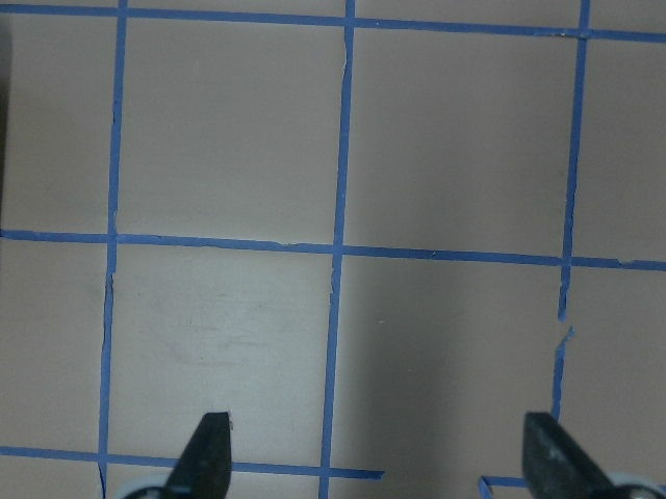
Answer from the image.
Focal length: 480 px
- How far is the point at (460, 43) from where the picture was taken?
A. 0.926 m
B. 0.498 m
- B
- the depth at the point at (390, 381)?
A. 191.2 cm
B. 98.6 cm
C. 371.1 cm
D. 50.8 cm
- D
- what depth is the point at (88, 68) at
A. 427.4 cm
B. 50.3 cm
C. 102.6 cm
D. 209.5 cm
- B
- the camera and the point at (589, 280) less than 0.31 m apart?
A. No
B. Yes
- A
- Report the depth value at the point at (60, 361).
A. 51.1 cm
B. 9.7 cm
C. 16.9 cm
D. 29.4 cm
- A
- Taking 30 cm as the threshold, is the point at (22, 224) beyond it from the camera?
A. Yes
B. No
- A
